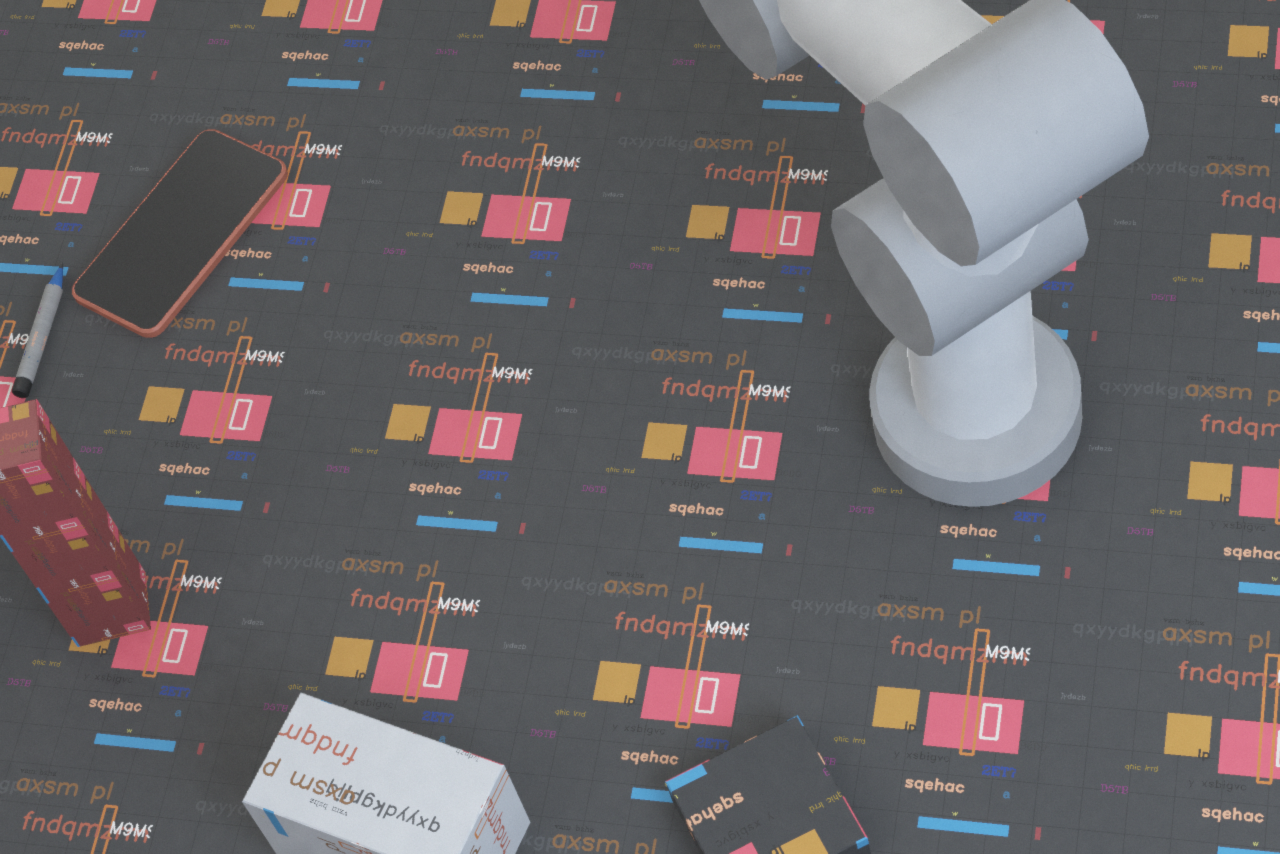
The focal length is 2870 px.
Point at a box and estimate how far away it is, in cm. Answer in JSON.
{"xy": [65, 533], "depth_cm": 153.9}
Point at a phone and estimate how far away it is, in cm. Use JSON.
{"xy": [179, 233], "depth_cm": 177.6}
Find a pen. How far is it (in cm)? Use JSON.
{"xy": [38, 336], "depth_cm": 174.9}
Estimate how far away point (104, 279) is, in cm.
176.6
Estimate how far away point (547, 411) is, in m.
1.676
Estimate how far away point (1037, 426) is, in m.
1.580
